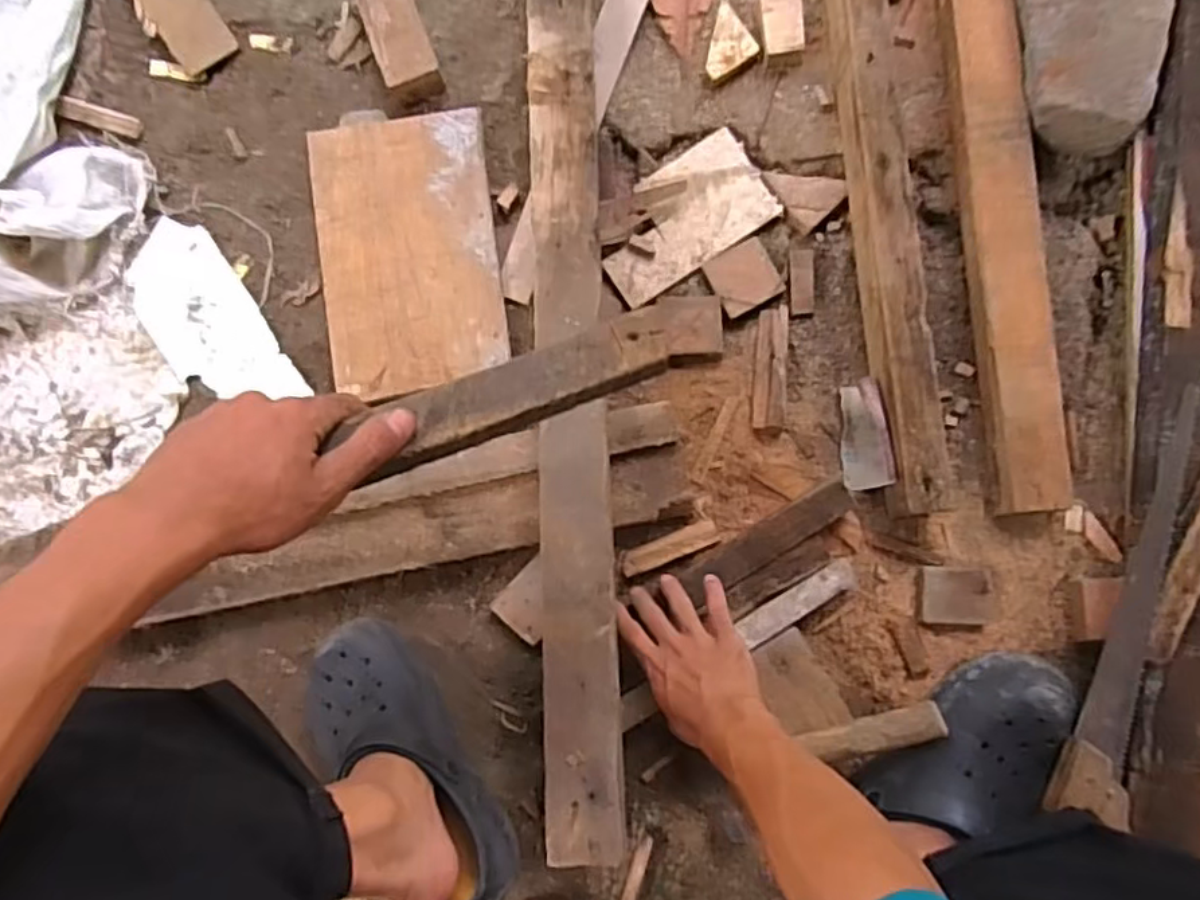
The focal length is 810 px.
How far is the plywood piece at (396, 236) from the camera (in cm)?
78.3
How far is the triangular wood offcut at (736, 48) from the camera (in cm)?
77.8
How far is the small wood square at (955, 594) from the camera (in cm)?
73.0
